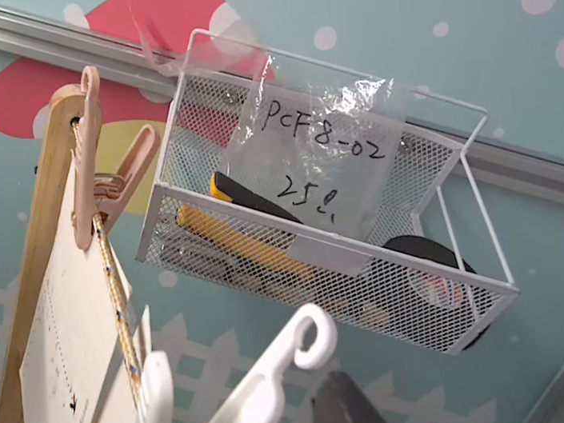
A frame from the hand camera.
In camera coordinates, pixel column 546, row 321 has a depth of 0.668 metres.
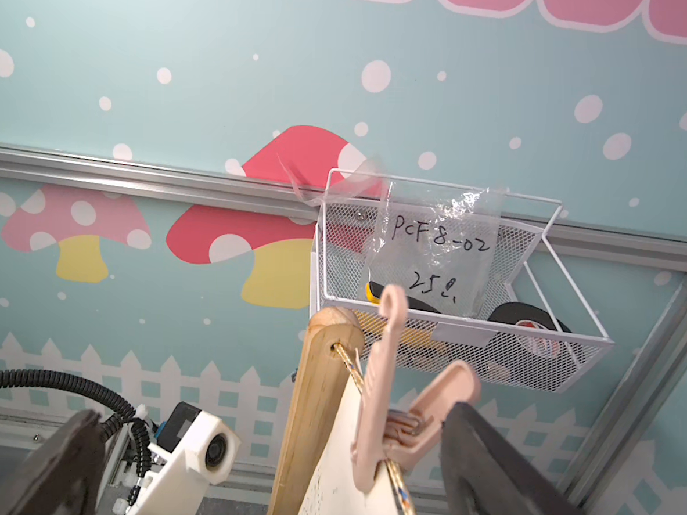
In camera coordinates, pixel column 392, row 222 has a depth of 0.421 metres.
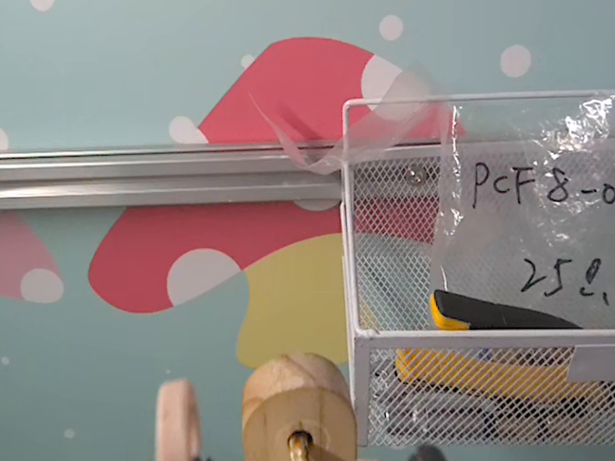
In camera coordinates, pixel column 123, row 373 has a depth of 0.500 metres.
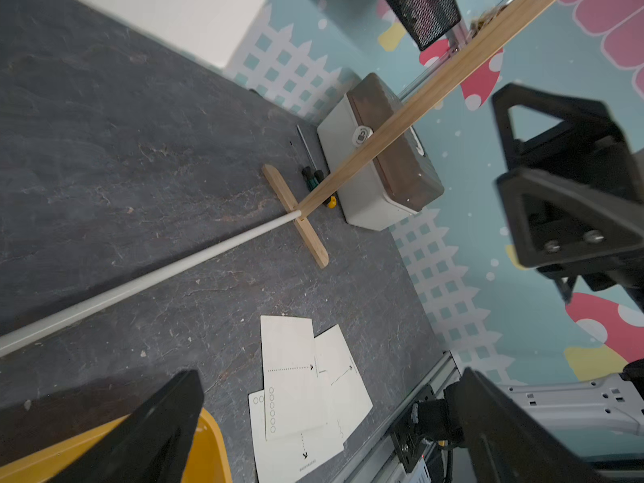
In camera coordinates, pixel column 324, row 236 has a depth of 0.596 metres.
